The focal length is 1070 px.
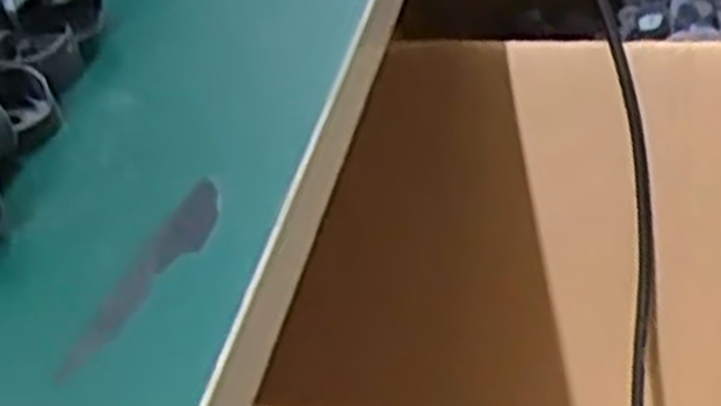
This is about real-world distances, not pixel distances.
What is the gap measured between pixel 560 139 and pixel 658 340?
111mm

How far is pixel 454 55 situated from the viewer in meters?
0.504

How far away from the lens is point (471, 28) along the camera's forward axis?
2.639ft

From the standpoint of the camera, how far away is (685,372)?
1.562ft

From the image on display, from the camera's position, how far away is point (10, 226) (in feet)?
0.997

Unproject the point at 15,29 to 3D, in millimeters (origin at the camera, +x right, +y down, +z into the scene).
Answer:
(-112, -57, 375)

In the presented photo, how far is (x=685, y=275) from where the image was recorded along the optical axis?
0.473 m

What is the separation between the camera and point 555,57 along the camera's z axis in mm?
494

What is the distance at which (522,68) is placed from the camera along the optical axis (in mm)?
502

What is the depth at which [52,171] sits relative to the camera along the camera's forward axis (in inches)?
12.72

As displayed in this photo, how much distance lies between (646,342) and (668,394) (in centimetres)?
2.6

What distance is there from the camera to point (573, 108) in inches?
20.09

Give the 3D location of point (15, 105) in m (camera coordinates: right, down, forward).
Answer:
(-0.104, -0.030, 0.350)

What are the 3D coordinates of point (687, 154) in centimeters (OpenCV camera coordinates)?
(14.8, -2.2, 47.2)
